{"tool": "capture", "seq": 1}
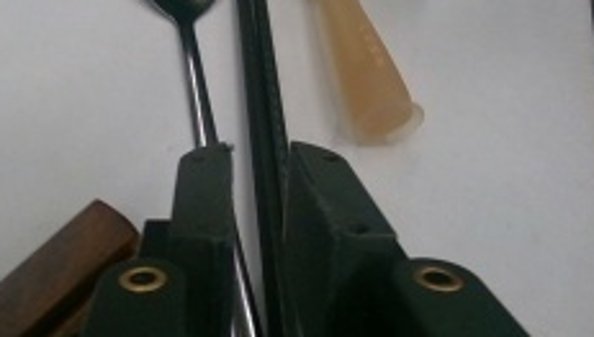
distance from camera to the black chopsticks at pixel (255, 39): 7.3 inches
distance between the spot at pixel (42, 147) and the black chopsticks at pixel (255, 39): 3.1 inches
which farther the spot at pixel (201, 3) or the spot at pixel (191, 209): The spot at pixel (201, 3)
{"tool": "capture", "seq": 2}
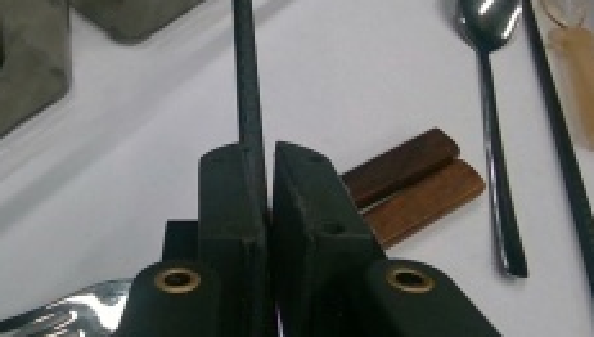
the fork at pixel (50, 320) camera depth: 6.2 inches
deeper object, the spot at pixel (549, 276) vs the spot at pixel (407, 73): The spot at pixel (407, 73)
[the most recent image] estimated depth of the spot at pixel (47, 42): 7.3 inches
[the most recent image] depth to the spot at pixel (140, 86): 9.0 inches
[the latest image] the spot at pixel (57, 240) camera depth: 7.0 inches
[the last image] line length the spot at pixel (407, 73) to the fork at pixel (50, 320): 7.7 inches
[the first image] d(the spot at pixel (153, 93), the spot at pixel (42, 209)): 2.0 inches
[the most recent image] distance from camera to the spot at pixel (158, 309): 2.5 inches
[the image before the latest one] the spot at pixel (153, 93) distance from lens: 6.5 inches
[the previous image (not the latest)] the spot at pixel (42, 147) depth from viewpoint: 5.8 inches
